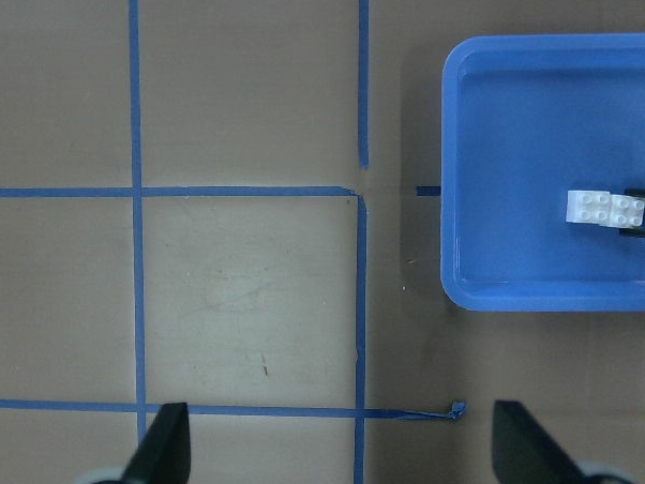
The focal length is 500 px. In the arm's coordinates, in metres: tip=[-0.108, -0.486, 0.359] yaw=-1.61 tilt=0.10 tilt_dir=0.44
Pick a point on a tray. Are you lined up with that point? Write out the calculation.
Tray: pixel (539, 296)
Going straight down, the gripper lands at: (335, 273)
Offset right in the image ~ 0.200 m
Offset up in the image ~ -0.022 m
Image right, in the arm's axes = (cos(yaw), sin(yaw)) = (cos(-1.61), sin(-1.61)) = (-0.039, -0.999)
Image up, in the arm's axes = (-sin(yaw), cos(yaw)) = (0.999, -0.039)
Move = offset right * image right + offset up * image up = 0.200 * (-0.039, -0.999) + (-0.022) * (0.999, -0.039) = (-0.030, -0.199) m
Goal = tip + move = (-0.108, -0.486) + (-0.030, -0.199) = (-0.138, -0.685) m
Distance to move = sqrt((-0.030)**2 + (-0.199)**2) = 0.201 m
Lined up (within 0.02 m)? 0.201 >= 0.02, so no
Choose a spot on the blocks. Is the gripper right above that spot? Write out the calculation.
Blocks: pixel (602, 207)
Going straight down, the gripper lands at: (335, 273)
Offset right in the image ~ 0.264 m
Offset up in the image ~ 0.064 m
Image right, in the arm's axes = (cos(yaw), sin(yaw)) = (cos(-1.61), sin(-1.61)) = (-0.039, -0.999)
Image up, in the arm's axes = (-sin(yaw), cos(yaw)) = (0.999, -0.039)
Move = offset right * image right + offset up * image up = 0.264 * (-0.039, -0.999) + 0.064 * (0.999, -0.039) = (0.054, -0.266) m
Goal = tip + move = (-0.108, -0.486) + (0.054, -0.266) = (-0.054, -0.752) m
Distance to move = sqrt(0.054**2 + (-0.266)**2) = 0.271 m
Lined up (within 0.02 m)? 0.271 >= 0.02, so no
